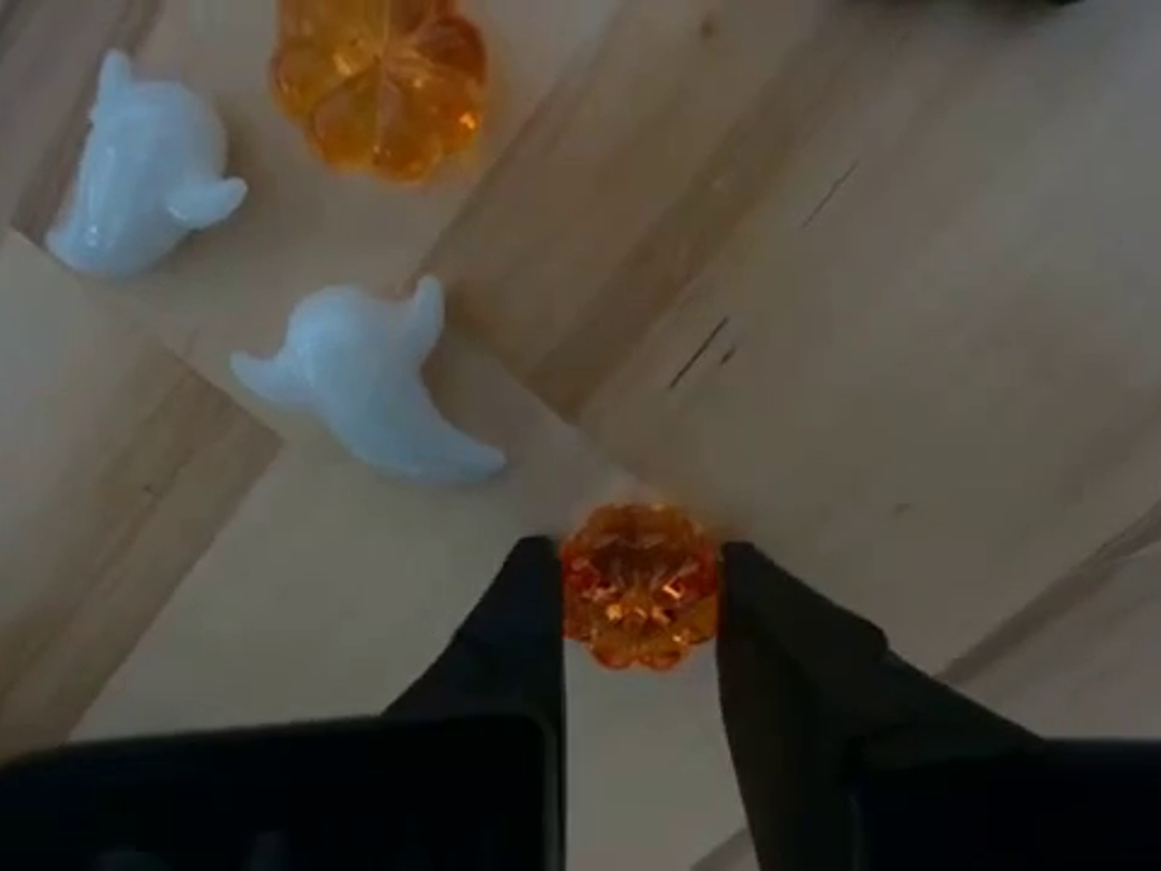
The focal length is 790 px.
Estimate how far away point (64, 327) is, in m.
0.093
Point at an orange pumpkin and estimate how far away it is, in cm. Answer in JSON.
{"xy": [639, 581], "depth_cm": 9.4}
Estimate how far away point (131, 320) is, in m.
0.092
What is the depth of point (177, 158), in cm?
8.5
